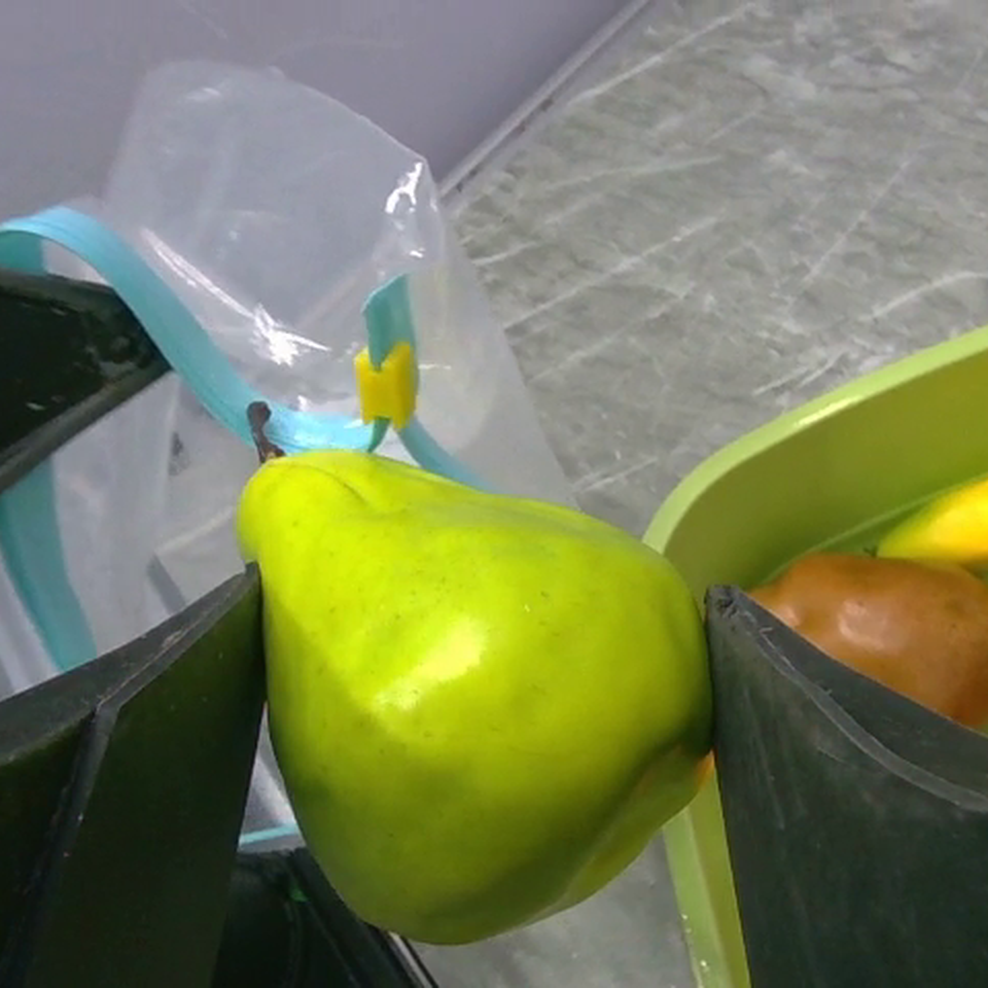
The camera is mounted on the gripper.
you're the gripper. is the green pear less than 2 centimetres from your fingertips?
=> Nope
